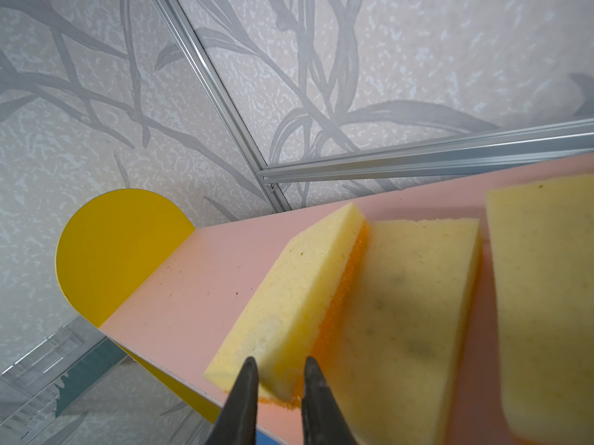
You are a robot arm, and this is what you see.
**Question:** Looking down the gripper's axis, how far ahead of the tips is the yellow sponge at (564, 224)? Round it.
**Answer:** 3 centimeters

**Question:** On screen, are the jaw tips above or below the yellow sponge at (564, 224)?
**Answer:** below

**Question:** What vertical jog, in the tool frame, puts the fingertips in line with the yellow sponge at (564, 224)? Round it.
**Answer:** up: 4 centimeters

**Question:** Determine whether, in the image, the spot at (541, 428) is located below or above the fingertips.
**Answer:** below

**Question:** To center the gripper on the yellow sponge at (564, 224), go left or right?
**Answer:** right

